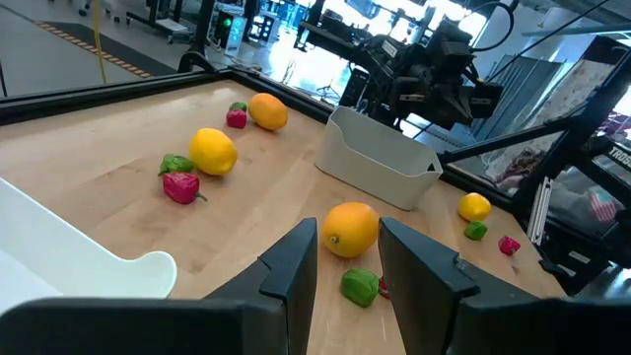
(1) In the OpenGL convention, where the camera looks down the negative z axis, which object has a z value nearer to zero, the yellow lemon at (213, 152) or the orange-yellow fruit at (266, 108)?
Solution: the yellow lemon
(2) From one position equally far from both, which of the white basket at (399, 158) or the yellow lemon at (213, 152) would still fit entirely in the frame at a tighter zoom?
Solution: the yellow lemon
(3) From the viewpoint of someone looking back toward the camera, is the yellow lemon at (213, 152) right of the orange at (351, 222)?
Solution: yes
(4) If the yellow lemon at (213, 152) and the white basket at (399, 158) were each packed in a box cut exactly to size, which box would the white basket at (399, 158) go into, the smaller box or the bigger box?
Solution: the bigger box
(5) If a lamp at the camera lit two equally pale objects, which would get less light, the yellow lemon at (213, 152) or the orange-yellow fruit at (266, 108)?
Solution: the orange-yellow fruit
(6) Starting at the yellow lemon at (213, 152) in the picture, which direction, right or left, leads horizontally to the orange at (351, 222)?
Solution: right
